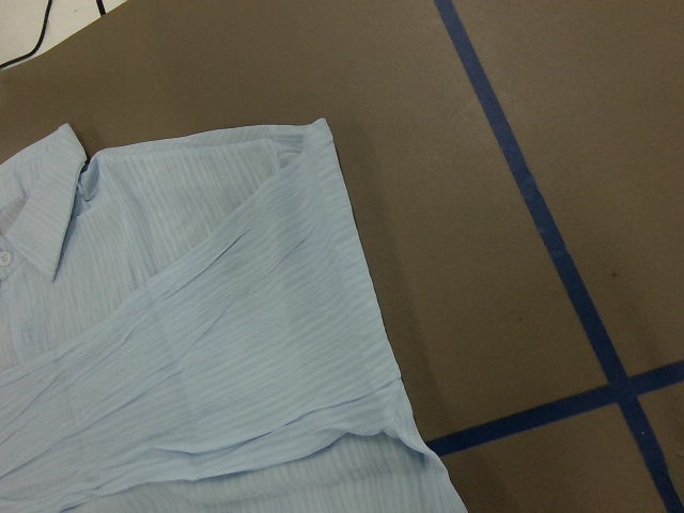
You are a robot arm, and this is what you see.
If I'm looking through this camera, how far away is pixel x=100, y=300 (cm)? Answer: Estimated at 36.9 centimeters.
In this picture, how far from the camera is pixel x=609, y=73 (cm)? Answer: The depth is 28.8 centimeters.
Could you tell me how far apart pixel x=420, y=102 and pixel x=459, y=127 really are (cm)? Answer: Close to 3.1 centimeters.
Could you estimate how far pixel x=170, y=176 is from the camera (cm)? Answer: Pixel x=170, y=176 sits about 36.8 centimeters away.
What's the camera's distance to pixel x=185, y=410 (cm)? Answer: Looks like 33.0 centimeters.
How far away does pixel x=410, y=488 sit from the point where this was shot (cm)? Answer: Pixel x=410, y=488 sits about 28.0 centimeters away.
